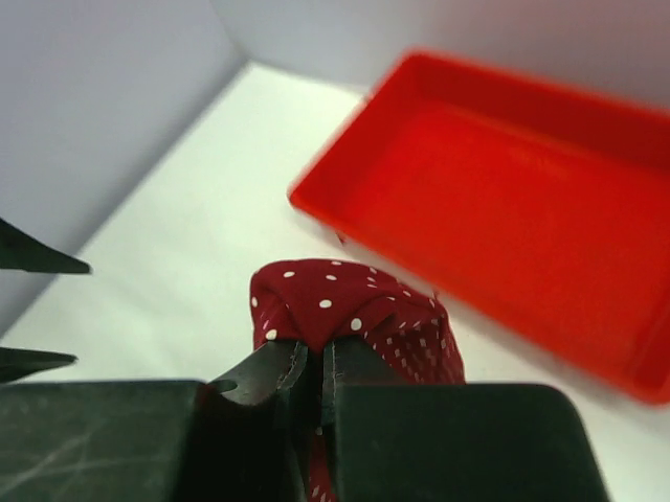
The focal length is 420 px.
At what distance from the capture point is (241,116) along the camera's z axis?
0.759m

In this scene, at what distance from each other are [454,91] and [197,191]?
17.15 inches

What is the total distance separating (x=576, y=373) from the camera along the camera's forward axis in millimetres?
413

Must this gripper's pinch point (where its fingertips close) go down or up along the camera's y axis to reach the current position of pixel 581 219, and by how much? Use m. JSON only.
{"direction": "up", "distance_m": 0.060}

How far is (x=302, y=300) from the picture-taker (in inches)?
4.57

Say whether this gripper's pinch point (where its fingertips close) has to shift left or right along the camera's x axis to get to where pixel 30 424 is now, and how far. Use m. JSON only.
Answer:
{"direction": "left", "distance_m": 0.019}

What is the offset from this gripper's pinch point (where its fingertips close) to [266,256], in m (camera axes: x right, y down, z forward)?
(-0.095, -0.016, 0.442)

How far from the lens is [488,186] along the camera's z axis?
539 millimetres

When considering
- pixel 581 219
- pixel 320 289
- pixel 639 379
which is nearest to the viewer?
pixel 320 289

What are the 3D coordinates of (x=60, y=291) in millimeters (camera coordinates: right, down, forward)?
(-459, 62, 679)

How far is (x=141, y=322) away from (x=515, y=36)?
0.614m

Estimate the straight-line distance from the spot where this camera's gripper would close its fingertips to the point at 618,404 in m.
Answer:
0.386

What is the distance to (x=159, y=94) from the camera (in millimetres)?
711

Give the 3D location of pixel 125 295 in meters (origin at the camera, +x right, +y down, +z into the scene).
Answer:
(-0.326, 0.063, 0.632)

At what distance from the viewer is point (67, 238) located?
2.304 feet

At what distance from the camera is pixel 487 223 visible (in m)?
0.516

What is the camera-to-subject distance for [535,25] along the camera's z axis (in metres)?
0.444

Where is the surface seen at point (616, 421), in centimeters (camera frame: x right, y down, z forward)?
(26.2, 15.8, 38.5)

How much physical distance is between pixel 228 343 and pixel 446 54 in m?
0.480

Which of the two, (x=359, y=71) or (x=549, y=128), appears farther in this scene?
(x=359, y=71)

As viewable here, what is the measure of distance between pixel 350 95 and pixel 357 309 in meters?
0.652

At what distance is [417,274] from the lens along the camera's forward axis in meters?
0.439

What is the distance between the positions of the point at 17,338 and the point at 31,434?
0.803 metres

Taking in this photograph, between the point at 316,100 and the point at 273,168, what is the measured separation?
15.4cm

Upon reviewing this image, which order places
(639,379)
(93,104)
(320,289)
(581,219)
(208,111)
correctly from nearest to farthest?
(320,289)
(639,379)
(581,219)
(93,104)
(208,111)

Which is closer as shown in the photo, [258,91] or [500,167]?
[500,167]

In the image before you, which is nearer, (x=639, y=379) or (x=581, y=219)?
(x=639, y=379)
